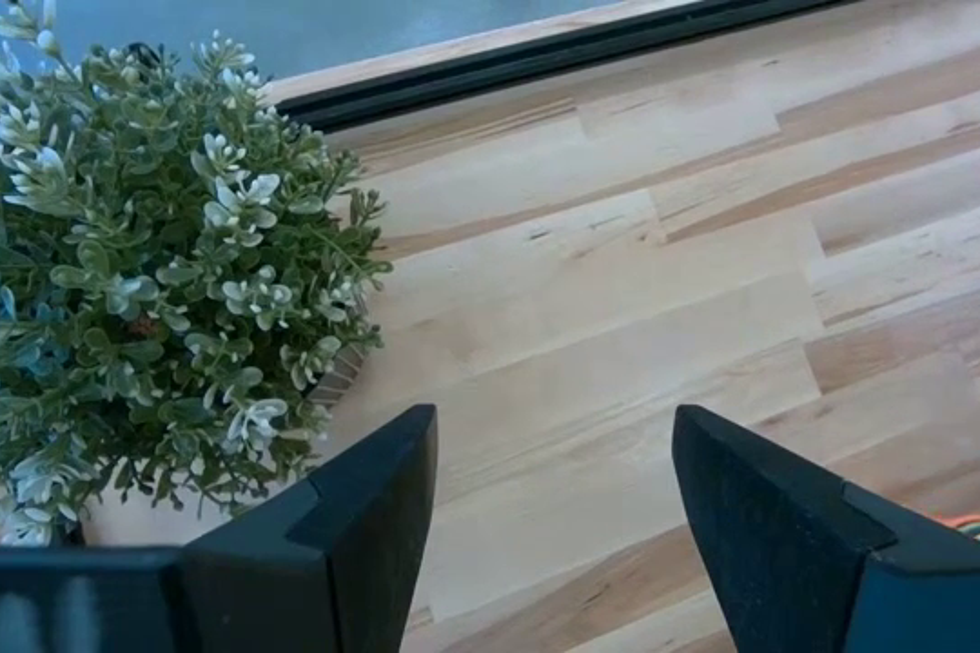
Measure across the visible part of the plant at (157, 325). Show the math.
Real size ≈ 15.0 cm
Endpoints: (157, 55), (157, 501)
Size in pixels = 501 − 55 = 446 px
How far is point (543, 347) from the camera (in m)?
0.388
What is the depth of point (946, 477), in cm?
41.4
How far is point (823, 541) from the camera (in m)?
0.064
